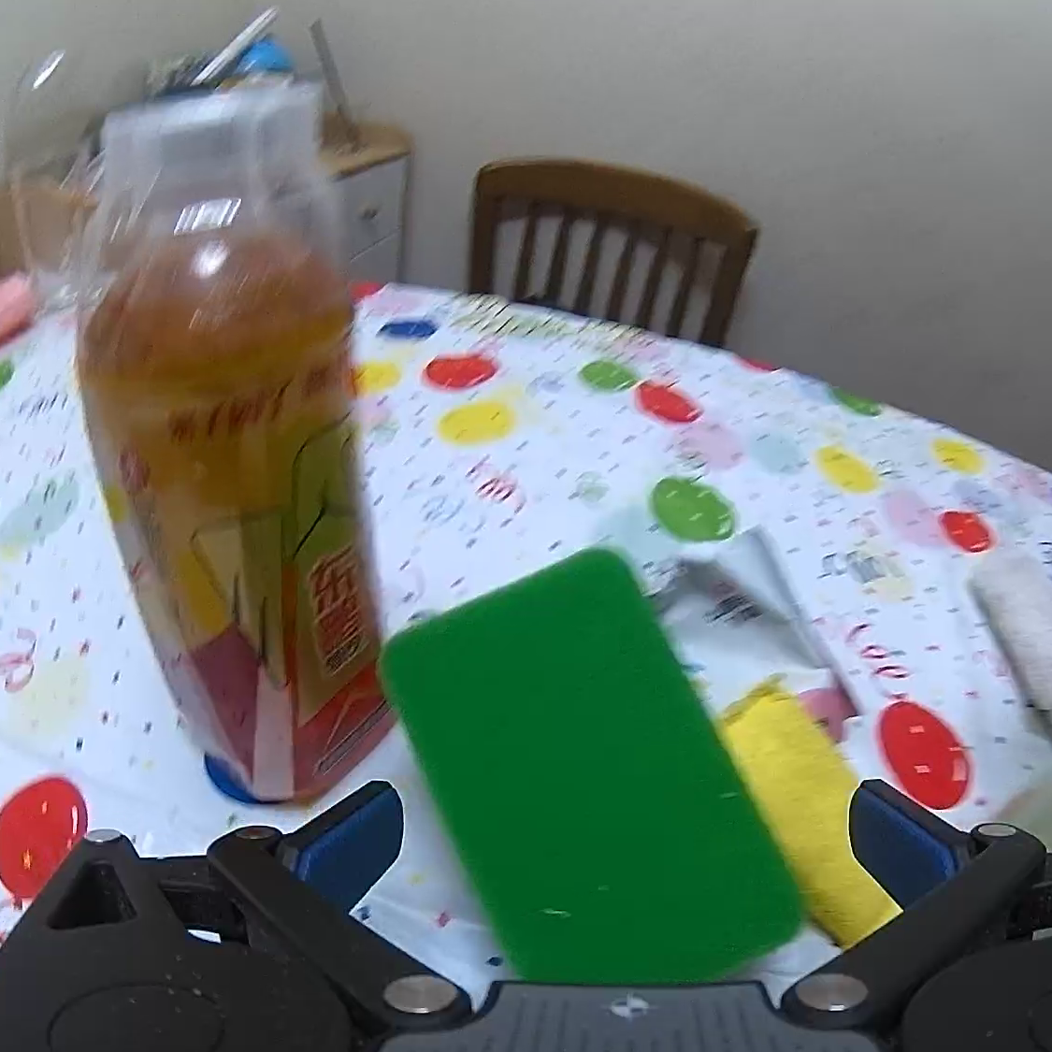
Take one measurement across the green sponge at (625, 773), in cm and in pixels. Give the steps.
True size ≈ 6.7 cm
Opposite edges: (457, 856), (717, 729)
Apparent size = √((717 − 457)² + (856 − 729)²) = 289 px
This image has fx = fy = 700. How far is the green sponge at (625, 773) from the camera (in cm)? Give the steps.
Distance = focal length × true size / apparent size = 700 × 6.7 / 289 = 16.2 cm
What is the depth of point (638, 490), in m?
0.337
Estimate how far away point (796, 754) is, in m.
0.193
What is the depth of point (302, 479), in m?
0.131
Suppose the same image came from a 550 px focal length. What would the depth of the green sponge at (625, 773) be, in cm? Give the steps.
Distance = focal length × true size / apparent size = 550 × 6.7 / 289 = 12.8 cm
